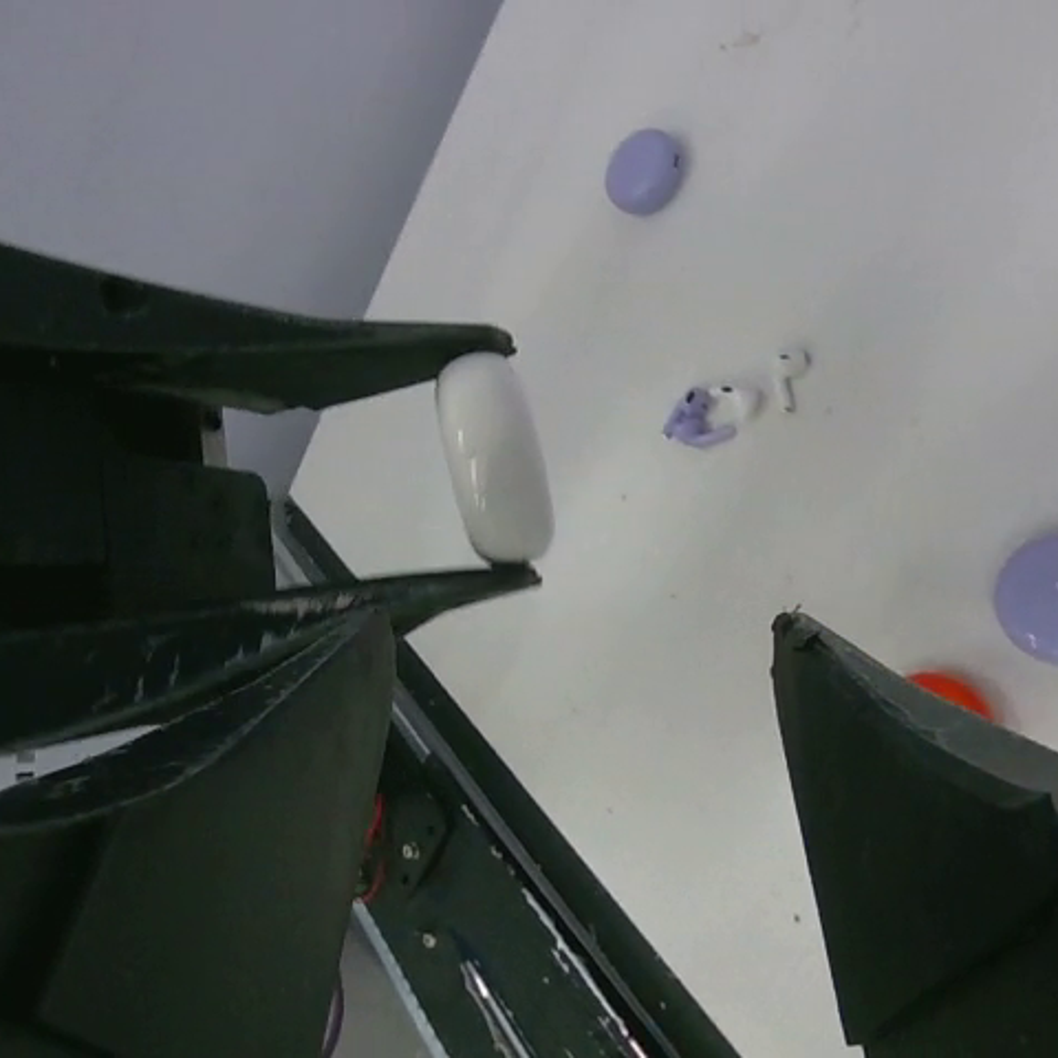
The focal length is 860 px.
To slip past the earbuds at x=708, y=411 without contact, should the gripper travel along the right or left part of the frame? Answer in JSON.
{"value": "left"}
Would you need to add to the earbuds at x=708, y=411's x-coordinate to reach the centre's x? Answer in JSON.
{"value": "no"}
